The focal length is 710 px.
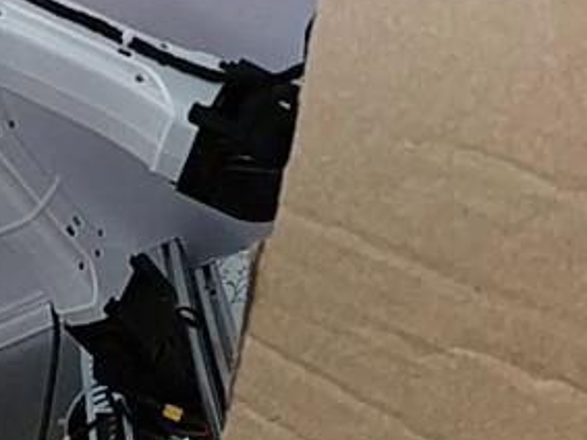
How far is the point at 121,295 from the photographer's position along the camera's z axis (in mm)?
529

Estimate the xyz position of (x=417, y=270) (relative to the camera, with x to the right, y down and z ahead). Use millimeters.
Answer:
(14, 6, 81)

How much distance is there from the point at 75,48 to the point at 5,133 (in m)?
0.122

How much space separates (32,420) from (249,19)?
44.9 centimetres

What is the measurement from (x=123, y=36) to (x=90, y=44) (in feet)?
0.083

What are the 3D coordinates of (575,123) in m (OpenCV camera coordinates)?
(0.029, -0.010, 0.068)

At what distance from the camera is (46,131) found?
696mm

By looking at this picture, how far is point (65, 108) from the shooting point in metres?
0.390

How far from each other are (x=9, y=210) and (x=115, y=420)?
0.257 metres

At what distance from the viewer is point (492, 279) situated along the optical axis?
0.075 meters

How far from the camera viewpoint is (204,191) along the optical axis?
1.299ft

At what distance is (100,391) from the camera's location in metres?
0.670

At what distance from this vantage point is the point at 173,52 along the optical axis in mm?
401

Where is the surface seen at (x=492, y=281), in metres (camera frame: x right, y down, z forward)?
(0.022, 0.007, 0.075)

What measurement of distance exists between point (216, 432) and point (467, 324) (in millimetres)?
545

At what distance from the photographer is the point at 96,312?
1.699ft

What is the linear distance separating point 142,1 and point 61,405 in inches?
15.60

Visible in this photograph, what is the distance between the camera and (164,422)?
0.597 m
